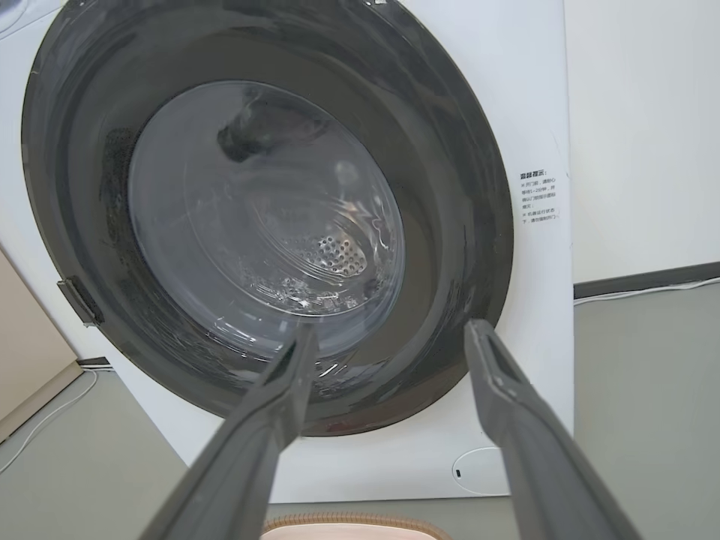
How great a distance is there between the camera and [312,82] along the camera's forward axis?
30.9 cm

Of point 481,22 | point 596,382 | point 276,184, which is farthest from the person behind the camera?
point 596,382

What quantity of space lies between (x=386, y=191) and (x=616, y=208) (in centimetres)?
79.0

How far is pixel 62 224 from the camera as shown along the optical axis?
0.42 meters

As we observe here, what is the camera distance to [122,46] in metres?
0.32

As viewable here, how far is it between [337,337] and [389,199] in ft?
0.60

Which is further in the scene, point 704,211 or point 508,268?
point 704,211

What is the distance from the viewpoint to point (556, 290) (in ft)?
1.17

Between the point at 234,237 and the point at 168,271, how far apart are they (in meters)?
0.10

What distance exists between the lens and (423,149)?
0.30 metres

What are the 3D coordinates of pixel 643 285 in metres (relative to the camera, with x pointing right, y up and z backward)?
(0.759, -0.039, -0.922)

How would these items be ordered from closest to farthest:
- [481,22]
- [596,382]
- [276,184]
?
[481,22] < [276,184] < [596,382]

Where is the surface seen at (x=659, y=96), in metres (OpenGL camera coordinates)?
(0.630, 0.368, -0.739)

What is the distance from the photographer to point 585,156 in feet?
2.67

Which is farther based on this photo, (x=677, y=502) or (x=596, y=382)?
(x=596, y=382)

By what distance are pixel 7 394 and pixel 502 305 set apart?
164.6cm

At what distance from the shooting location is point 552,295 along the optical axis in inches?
14.11

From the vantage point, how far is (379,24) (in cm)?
26.8

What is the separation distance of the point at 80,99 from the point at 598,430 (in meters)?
0.84

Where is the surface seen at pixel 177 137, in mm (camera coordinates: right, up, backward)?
(-179, 130, -383)

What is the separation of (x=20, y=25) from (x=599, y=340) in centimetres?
106.0

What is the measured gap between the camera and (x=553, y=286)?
1.161 ft
